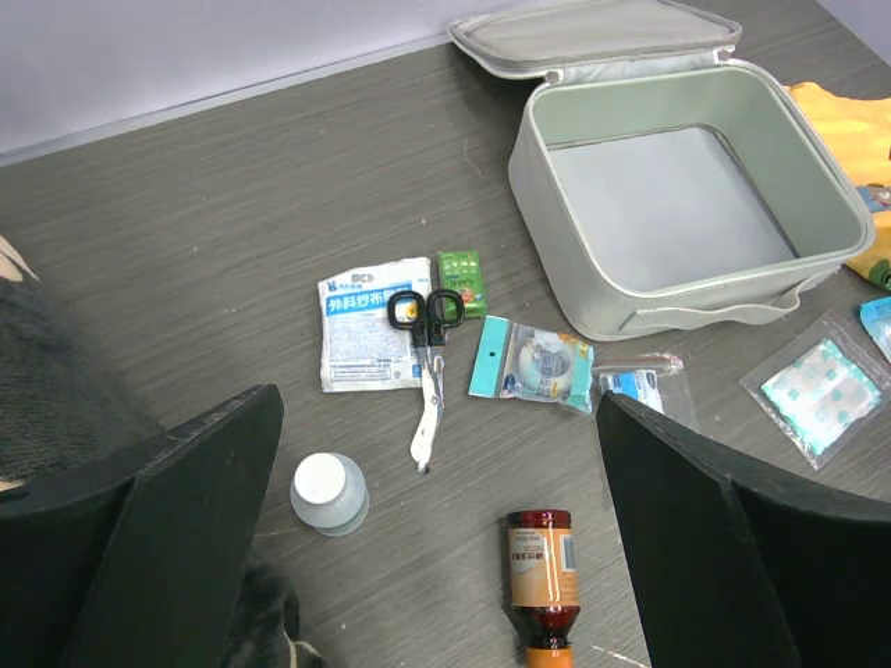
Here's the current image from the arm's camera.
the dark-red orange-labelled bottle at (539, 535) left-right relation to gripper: Right
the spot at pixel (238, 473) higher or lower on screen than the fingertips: Lower
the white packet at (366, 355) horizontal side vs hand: Left
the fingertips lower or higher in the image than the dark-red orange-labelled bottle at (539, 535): Higher
